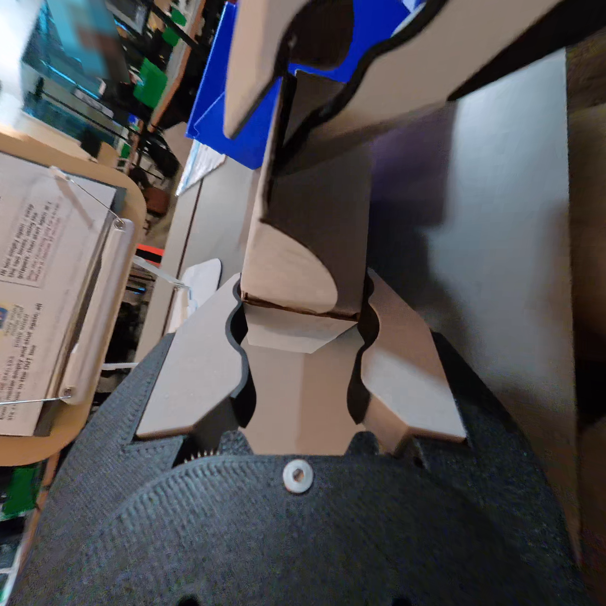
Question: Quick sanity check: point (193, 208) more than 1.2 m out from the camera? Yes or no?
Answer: No.

